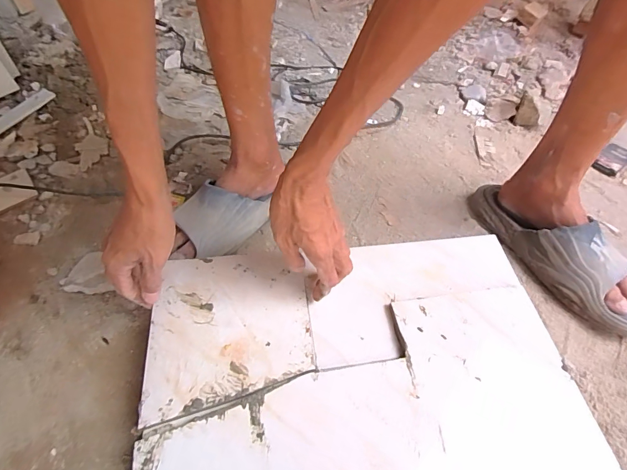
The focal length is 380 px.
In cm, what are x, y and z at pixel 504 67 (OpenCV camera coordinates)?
(52.8, -46.3, 106.4)

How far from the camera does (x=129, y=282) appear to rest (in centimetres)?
44.5

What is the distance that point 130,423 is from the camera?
444 mm

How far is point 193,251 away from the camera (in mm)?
564

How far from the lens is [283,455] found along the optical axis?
39.0cm

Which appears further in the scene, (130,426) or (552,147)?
(552,147)

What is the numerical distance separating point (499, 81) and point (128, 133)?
1.013 m

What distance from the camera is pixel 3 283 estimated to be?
0.576 m

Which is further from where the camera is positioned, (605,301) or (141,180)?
(605,301)

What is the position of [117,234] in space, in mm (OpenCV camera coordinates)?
(-211, -1, 400)

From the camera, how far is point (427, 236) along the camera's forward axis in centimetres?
64.9

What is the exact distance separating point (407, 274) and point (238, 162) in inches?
12.02

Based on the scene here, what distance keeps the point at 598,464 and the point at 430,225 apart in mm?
375

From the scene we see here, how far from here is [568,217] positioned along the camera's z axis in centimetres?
56.6

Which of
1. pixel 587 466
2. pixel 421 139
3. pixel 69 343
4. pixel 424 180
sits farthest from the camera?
pixel 421 139

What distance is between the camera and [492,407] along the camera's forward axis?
0.436 m

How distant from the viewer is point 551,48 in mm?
1216

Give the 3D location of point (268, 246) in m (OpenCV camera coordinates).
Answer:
(-0.075, 0.019, 0.611)

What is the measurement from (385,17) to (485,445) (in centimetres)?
43.1

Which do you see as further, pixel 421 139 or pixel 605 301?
pixel 421 139

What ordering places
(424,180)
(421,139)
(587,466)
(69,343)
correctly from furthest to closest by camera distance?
(421,139) → (424,180) → (69,343) → (587,466)

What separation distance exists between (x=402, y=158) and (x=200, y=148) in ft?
1.400

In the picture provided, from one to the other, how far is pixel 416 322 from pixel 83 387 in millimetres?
432
